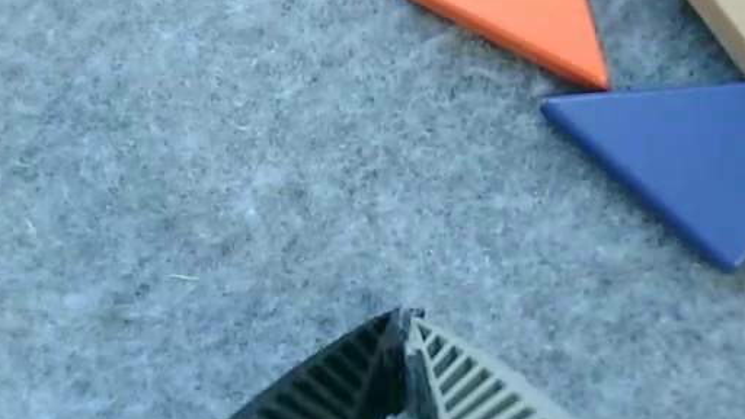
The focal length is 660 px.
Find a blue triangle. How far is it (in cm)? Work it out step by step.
Location: (725, 160)
Edges: (719, 87), (732, 270)
Apparent size = sqrt((732 - 719)^2 + (270 - 87)^2) = 183 px
True size: about 3.4 cm
Depth = focal length * true size / apparent size = 660 * 3.4 / 183 = 12.3 cm
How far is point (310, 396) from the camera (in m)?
0.102
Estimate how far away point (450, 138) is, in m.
0.138
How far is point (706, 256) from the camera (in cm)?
12.2
